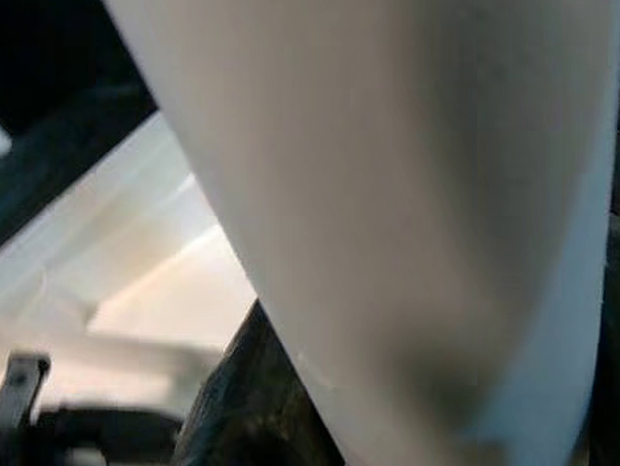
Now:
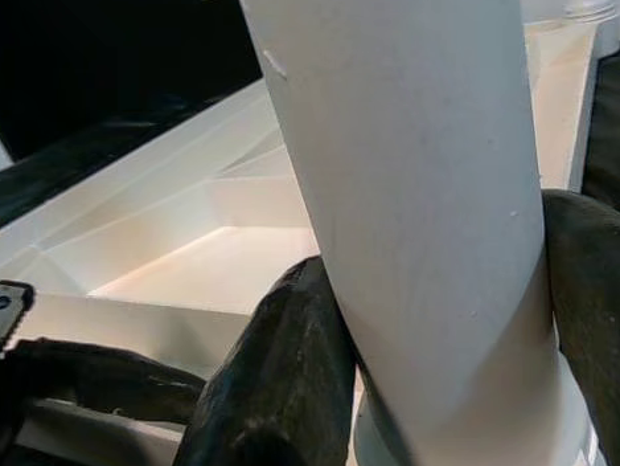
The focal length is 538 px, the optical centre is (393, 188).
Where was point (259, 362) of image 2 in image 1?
on the gripper
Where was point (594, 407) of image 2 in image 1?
on the gripper
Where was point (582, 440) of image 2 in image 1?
out of view
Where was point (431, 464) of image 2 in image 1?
out of view
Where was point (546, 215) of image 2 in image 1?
on the gripper
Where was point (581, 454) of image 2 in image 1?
out of view
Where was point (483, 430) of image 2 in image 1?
out of view
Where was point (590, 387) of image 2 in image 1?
on the gripper
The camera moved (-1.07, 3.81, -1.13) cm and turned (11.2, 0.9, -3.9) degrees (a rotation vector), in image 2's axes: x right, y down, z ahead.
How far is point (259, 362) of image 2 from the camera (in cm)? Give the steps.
Same point in image 1: it moves with the camera, so can't triangulate
Estimated depth ≈ 6.6 cm
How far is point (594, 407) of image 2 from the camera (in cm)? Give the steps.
Same point in image 1: it moves with the camera, so can't triangulate
Estimated depth ≈ 7.3 cm
